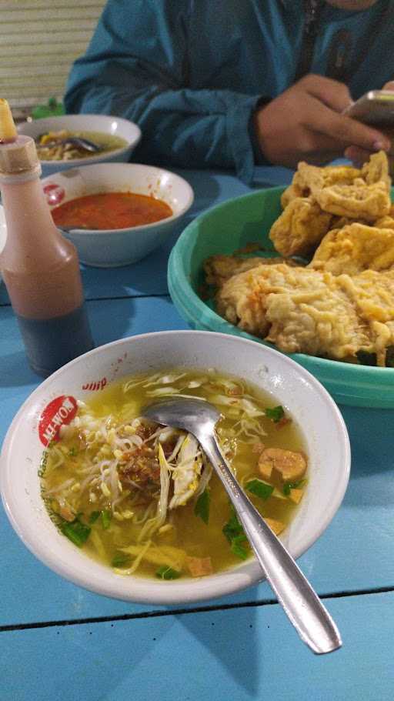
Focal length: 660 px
* **distance the bowl of soup at column 118, row 209 to the fried tofu at column 299, row 227:** 19.8 cm.
* **distance the metal spoon at column 255, row 526 to the fried tempeh piece at column 298, row 311:** 16.9 cm.
* **the metal spoon at column 255, row 526 or the fried tofu at column 299, row 227 in front:** The metal spoon.
